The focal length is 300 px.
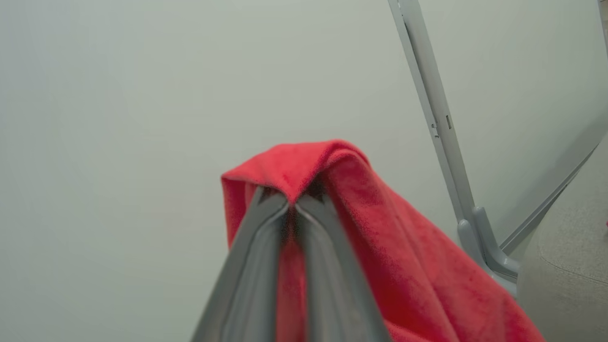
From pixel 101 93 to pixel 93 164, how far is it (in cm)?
9.4

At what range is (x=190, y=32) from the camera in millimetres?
397

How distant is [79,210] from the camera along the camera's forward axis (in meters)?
0.38

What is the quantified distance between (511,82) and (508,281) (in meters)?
0.51

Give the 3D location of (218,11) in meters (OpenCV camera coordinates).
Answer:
(-0.124, -0.235, 0.409)

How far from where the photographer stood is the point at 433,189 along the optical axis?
70.9 centimetres

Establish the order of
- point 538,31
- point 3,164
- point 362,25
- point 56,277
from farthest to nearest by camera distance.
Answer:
point 538,31
point 362,25
point 56,277
point 3,164

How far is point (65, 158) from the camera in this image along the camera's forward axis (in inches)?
13.93

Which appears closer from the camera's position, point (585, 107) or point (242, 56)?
point (242, 56)

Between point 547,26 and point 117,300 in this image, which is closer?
point 117,300

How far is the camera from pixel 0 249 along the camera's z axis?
0.34m

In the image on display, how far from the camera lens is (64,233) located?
37.3 centimetres

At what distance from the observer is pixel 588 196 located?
1.799 ft

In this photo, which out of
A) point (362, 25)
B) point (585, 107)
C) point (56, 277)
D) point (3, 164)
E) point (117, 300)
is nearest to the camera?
point (3, 164)

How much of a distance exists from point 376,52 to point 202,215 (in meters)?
0.44

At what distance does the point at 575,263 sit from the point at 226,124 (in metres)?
0.55

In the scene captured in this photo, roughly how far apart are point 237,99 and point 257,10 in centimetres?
14.2

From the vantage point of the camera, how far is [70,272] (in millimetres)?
386

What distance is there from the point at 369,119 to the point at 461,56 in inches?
12.47

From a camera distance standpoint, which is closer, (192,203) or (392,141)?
(192,203)

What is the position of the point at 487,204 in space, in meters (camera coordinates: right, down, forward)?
(0.475, 0.085, 0.810)

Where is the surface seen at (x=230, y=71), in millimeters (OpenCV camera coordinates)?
(-110, -152, 438)

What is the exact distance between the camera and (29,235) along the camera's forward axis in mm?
353
